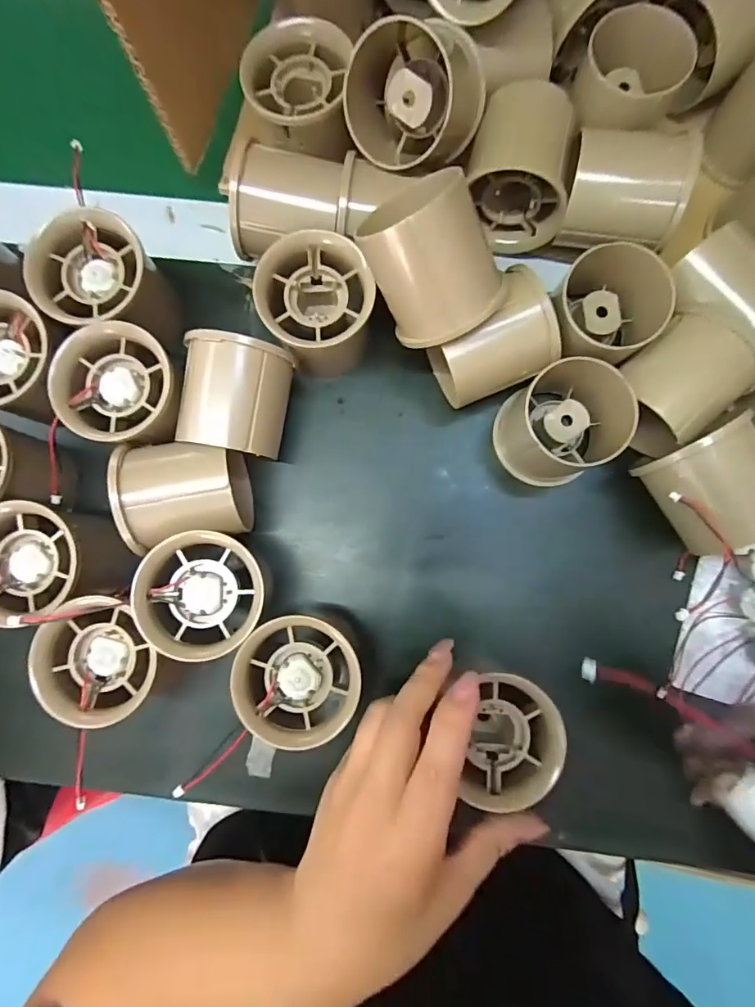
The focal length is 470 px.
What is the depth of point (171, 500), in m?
0.21
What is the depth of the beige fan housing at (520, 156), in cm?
24.2
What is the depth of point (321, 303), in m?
0.22
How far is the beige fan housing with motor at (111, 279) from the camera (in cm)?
24.5
